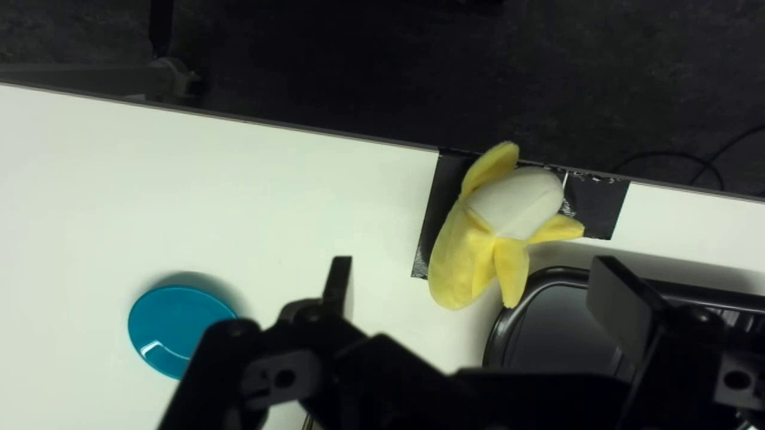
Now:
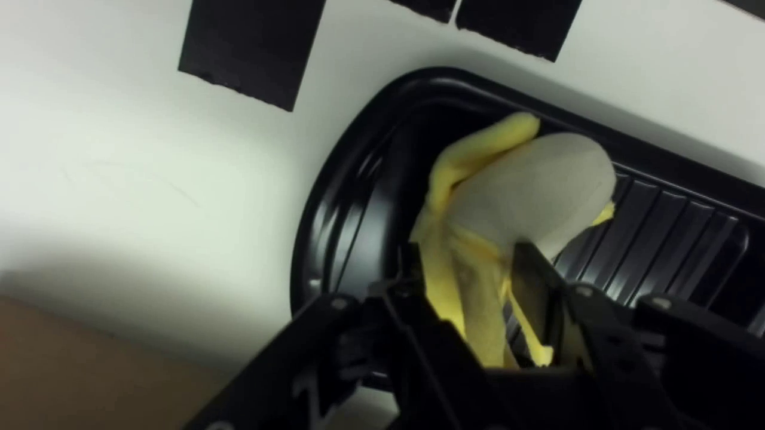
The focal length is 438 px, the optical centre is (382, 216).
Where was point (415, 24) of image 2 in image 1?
hidden
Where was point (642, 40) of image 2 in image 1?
[660, 220]
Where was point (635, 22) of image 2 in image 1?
[654, 213]
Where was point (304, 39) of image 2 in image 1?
hidden
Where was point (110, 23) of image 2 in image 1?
[378, 259]
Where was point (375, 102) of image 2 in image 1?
hidden
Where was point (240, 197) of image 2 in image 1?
[443, 328]
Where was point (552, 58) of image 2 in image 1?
[609, 237]
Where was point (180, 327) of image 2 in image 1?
hidden
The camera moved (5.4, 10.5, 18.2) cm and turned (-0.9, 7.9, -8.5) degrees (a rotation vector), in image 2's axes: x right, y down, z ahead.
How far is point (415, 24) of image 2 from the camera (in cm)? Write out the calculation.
Match in image 1: hidden, so can't triangulate
Depth ≈ 19.0 cm
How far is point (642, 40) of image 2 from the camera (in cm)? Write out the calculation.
Match in image 1: (660, 220)
Lens distortion: small
With the camera's turn undone = (660, 220) rotated by (0.9, -7.9, 8.5) degrees = (579, 247)
Parallax in y = 247 - 40 = 207 px
Pixels from centre = 247 - 216 = 31 px
Depth = (focal length × move down - pixels from centre × move ahead) / parallax = (438 × 10.5 - 31 × 18.2) / 207 = (4599 - 564.2) / 207 = 4034.8 / 207 = 19.5 cm
